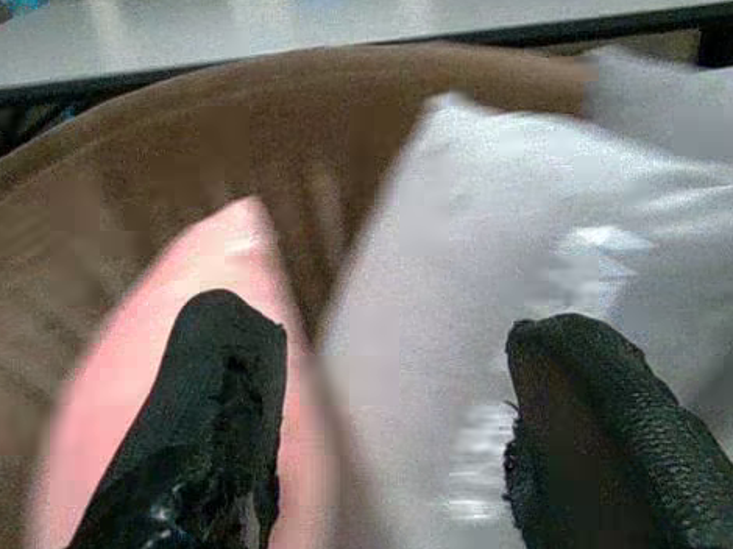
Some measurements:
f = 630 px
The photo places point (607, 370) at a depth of 8 centimetres.
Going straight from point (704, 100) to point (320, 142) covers 33 centimetres.
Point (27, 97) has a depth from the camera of 78 centimetres.
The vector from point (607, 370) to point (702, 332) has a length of 24 centimetres.
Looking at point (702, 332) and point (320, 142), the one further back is point (320, 142).
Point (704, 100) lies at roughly 41 centimetres from the camera.
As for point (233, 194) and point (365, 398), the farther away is point (233, 194).
